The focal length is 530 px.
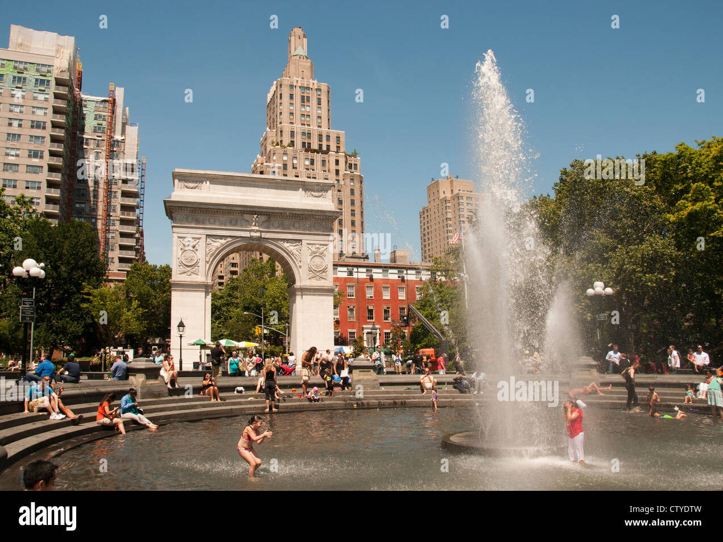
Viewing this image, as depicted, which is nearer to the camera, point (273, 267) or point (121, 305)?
point (121, 305)

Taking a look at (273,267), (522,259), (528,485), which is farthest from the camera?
(273,267)

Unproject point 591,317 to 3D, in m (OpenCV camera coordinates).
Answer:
(14.44, 2.93, 33.17)

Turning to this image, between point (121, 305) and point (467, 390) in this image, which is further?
point (121, 305)

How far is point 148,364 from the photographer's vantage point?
1809 cm

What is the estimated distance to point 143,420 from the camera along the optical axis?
13773mm

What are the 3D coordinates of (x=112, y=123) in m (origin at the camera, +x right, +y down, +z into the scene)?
(-37.67, -22.35, 79.58)

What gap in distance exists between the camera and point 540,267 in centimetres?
3425

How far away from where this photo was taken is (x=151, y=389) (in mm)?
17995

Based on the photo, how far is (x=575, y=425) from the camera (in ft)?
30.7

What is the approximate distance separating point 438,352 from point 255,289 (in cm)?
2590

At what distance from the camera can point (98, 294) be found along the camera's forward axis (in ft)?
149

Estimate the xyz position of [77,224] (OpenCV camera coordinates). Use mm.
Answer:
(-25076, -4068, 46492)

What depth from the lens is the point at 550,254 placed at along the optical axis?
3541cm

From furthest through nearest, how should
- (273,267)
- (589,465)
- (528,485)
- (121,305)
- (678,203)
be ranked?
(273,267)
(121,305)
(678,203)
(589,465)
(528,485)

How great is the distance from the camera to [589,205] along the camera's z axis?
115 ft

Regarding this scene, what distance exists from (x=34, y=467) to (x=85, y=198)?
261 feet

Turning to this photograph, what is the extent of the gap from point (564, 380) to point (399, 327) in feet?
121

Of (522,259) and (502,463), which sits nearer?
(502,463)

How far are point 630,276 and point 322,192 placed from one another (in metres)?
20.3

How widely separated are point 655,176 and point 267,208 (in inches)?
978

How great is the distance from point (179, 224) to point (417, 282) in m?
44.7

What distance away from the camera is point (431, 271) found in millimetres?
54271
